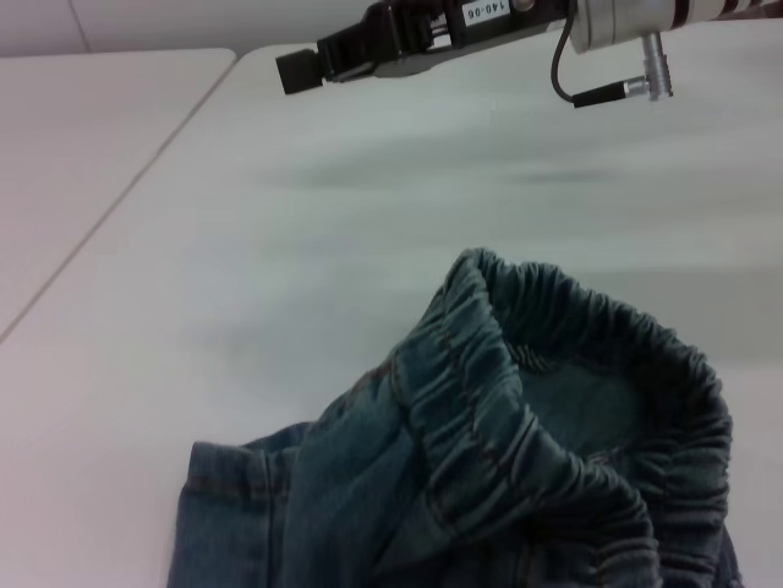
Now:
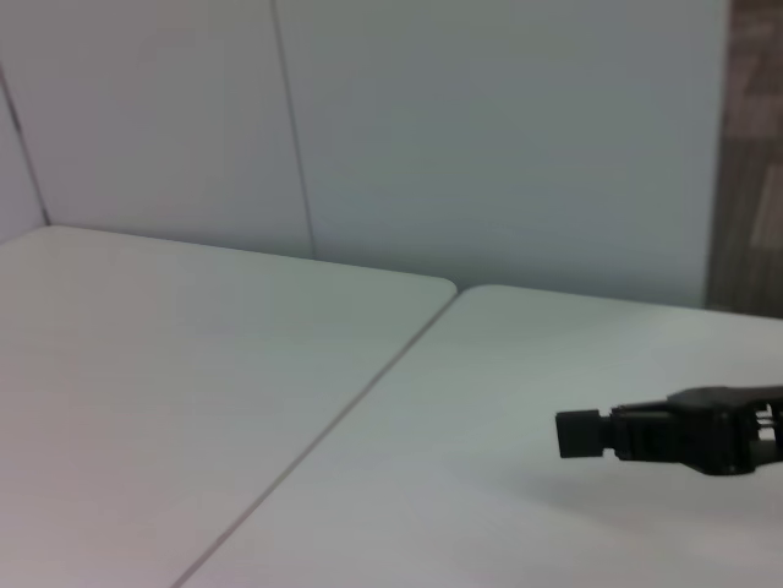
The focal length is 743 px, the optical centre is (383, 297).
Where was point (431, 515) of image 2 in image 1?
[230, 235]
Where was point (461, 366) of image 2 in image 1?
[246, 119]
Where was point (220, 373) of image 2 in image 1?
[10, 168]
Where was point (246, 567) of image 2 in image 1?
[68, 307]
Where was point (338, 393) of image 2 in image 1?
[131, 162]
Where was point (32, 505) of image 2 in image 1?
out of view
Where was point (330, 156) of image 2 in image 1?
out of view
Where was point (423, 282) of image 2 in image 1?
[203, 54]
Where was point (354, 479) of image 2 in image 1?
[157, 224]
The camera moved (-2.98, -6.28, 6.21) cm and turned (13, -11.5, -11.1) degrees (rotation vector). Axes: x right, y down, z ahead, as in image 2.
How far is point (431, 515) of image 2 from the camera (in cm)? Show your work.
In image 1: (230, 235)
Lens distortion: small
With the camera's turn undone = (230, 235) rotated by (-13, 11.5, 11.1) degrees = (379, 390)
Shift in y = 390 − 515 = -125 px
Pixels from centre = 390 − 297 = 93 px
Depth = (focal length × move down − pixels from centre × move ahead) / shift = (743 × (-6.28) − 93 × 6.21) / (-125) = (-4666.04 − 577.53) / (-125) = -5243.57 / (-125) = 41.9 cm
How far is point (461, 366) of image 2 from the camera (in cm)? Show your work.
In image 1: (246, 119)
Lens distortion: small
With the camera's turn undone = (246, 119) rotated by (-13, 11.5, 11.1) degrees = (417, 284)
Shift in y = 284 − 366 = -82 px
Pixels from centre = 284 − 297 = -13 px
Depth = (focal length × move down − pixels from centre × move ahead) / shift = (743 × (-6.28) − (-13) × 6.21) / (-82) = (-4666.04 − (-80.73)) / (-82) = -4585.31 / (-82) = 55.9 cm
